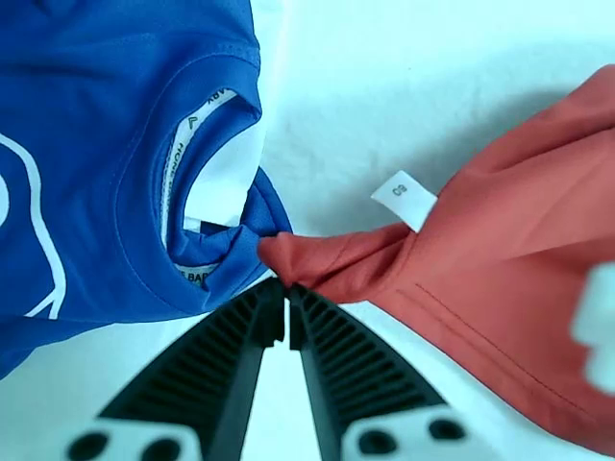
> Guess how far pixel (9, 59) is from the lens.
15.9 centimetres
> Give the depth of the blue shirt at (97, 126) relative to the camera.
17.0 centimetres
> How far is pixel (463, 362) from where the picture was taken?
21.0 centimetres
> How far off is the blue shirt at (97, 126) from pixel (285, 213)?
8.4 centimetres
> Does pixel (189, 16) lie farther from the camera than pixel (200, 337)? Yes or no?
Yes
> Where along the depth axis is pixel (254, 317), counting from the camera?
11.3 centimetres
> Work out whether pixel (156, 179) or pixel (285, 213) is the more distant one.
Pixel (285, 213)
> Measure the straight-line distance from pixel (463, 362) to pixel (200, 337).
15.2 centimetres
